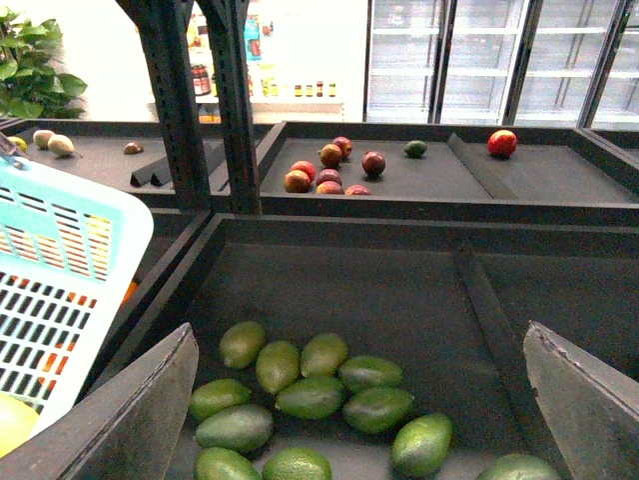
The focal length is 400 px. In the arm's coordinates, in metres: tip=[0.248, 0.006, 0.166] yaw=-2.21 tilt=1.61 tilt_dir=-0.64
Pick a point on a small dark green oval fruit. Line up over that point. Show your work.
Small dark green oval fruit: pixel (422, 442)
Where the gripper would land: below the picture
Offset right in the picture ≈ 0.103 m
Offset up in the picture ≈ 0.229 m
Picture right, in the arm's axes = (cos(yaw), sin(yaw)) = (cos(-2.21), sin(-2.21)) = (-0.597, -0.803)
Picture up, in the arm's axes = (-sin(yaw), cos(yaw)) = (0.803, -0.597)
Move = offset right × picture right + offset up × picture up = 0.103 × (-0.597, -0.803) + 0.229 × (0.803, -0.597) = (0.122, -0.219) m
Goal = tip + move = (0.248, 0.006) + (0.122, -0.219) = (0.370, -0.213) m
Distance to move = √(0.122² + (-0.219)²) = 0.251 m
Lined up to begin with (within 0.02 m)? 0.251 ≥ 0.02, so no
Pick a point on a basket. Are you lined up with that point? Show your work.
Basket: pixel (74, 234)
Where the gripper would land: below the picture
Offset right in the picture ≈ -0.264 m
Offset up in the picture ≈ 0.282 m
Picture right, in the arm's axes = (cos(yaw), sin(yaw)) = (cos(-2.21), sin(-2.21)) = (-0.597, -0.803)
Picture up, in the arm's axes = (-sin(yaw), cos(yaw)) = (0.803, -0.597)
Move = offset right × picture right + offset up × picture up = -0.264 × (-0.597, -0.803) + 0.282 × (0.803, -0.597) = (0.384, 0.044) m
Goal = tip + move = (0.248, 0.006) + (0.384, 0.044) = (0.632, 0.050) m
Distance to move = √(0.384² + 0.044²) = 0.387 m
Lined up (within 0.02 m)? 0.387 ≥ 0.02, so no
